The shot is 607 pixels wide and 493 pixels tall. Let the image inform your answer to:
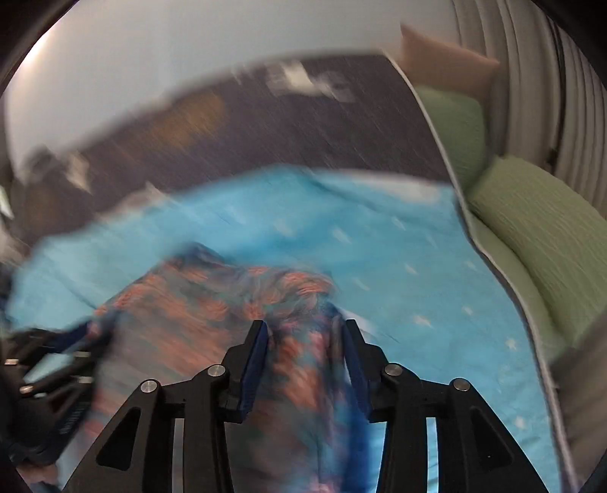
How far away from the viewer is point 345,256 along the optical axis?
394 mm

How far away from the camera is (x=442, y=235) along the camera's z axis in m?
0.432

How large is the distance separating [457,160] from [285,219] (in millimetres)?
581

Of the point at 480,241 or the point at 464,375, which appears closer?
the point at 464,375

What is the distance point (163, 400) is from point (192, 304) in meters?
0.120

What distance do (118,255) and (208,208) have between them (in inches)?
9.60

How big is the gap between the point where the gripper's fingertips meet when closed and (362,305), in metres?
0.194

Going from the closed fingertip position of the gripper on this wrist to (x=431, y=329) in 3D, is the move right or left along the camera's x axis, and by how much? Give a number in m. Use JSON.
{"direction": "right", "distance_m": 0.167}

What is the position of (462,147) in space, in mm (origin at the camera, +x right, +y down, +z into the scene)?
(504, -382, 554)

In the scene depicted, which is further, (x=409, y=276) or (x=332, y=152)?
(x=332, y=152)

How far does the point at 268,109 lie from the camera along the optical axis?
52.7 cm

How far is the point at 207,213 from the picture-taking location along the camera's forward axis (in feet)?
1.427

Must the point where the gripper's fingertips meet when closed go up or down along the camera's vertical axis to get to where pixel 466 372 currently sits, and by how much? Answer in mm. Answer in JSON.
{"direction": "down", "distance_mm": 96}

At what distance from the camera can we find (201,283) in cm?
19.2

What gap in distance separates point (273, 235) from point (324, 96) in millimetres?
438

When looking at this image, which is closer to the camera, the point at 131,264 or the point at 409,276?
the point at 409,276

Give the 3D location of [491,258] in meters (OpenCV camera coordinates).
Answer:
(0.416, -0.017, 0.401)

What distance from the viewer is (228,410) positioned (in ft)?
0.197

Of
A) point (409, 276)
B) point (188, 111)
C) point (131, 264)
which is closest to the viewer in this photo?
point (409, 276)

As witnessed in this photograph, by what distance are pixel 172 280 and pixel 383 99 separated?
67.5 centimetres

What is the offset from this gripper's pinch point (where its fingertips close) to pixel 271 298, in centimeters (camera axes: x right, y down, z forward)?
(-2.8, -1.2, 5.0)

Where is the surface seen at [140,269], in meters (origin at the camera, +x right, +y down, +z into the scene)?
(-0.334, 0.006, 0.392)

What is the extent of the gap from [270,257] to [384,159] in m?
0.353

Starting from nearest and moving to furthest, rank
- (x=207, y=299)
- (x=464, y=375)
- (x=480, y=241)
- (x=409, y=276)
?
(x=207, y=299), (x=464, y=375), (x=409, y=276), (x=480, y=241)

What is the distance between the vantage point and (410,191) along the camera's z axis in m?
0.441

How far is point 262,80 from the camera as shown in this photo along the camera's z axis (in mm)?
546

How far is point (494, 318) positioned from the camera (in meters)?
0.276
